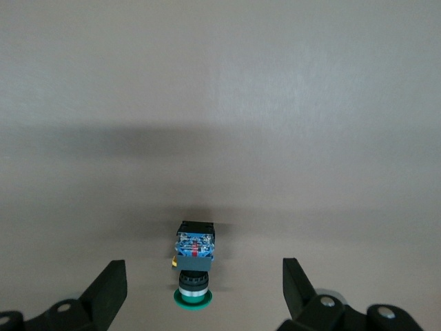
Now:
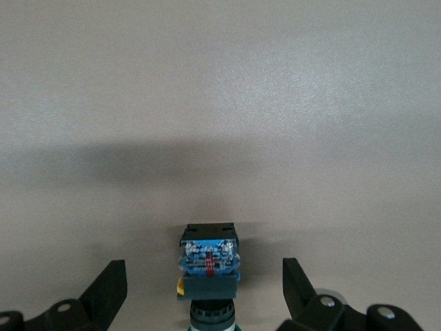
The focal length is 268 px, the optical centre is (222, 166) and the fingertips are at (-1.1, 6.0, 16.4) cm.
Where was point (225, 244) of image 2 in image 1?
[206, 237]
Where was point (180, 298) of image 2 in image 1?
[174, 268]
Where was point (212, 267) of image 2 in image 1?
[196, 251]
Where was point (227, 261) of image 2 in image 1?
[206, 247]
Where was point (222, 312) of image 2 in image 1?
[200, 279]
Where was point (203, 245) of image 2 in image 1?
[192, 236]
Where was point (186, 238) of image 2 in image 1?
[181, 230]
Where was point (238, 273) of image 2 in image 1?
[212, 256]
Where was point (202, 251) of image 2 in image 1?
[191, 240]
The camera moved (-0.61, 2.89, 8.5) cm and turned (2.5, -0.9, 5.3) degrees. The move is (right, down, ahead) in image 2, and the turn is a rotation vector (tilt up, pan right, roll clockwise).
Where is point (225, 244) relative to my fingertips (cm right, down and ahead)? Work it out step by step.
Same point in image 1: (206, 237)
Lens distortion: small
Corrected for the turn = (206, 237) rotated by (-2.5, 0.9, -5.3) degrees = (217, 251)
Shift in x = 217 − 225 = -8 px, too small to triangulate
Depth by eye ≈ 15.2 cm
Right of the camera = (x − centre x) × depth ÷ focal length = (225 − 222) × 15.2 ÷ 268 = 0.2 cm
Down from the camera = (y − centre y) × depth ÷ focal length = (244 − 166) × 15.2 ÷ 268 = 4.4 cm
Offset = (right, down, depth) − fingertips = (0.2, 4.4, 15.2) − (-1.1, 6.0, 16.4) = (1.3, -1.6, -1.2) cm
Between the fingers? maybe
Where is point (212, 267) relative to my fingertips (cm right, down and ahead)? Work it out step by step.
Same point in image 1: (196, 251)
Lens distortion: small
Corrected for the turn = (196, 251) rotated by (-2.5, 0.9, -5.3) degrees = (208, 266)
Shift in x = 208 − 212 = -4 px, too small to triangulate
Depth by eye ≈ 15.1 cm
Right of the camera = (x − centre x) × depth ÷ focal length = (212 − 222) × 15.1 ÷ 268 = -0.6 cm
Down from the camera = (y − centre y) × depth ÷ focal length = (267 − 166) × 15.1 ÷ 268 = 5.7 cm
Offset = (right, down, depth) − fingertips = (-0.6, 5.7, 15.1) − (-1.1, 6.0, 16.4) = (0.5, -0.3, -1.3) cm
Between the fingers? yes
